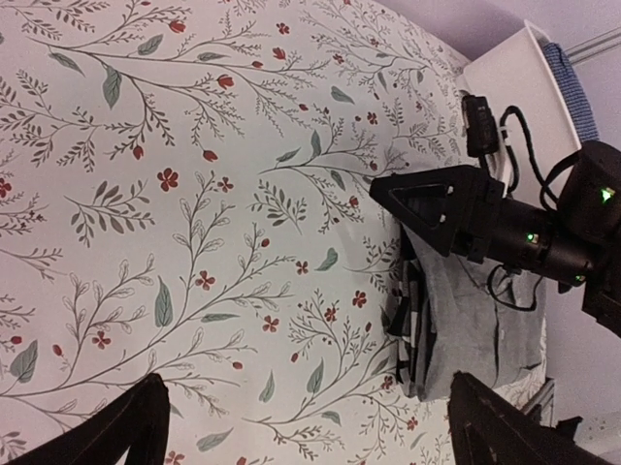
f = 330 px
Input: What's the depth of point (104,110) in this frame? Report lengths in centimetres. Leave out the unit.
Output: 20.6
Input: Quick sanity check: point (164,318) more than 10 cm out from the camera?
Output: yep
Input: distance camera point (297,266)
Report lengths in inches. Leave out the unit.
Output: 10.8
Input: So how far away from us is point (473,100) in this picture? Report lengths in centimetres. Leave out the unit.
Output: 25.1
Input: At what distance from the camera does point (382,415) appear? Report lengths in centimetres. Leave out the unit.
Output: 29.5
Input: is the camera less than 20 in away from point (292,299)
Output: yep
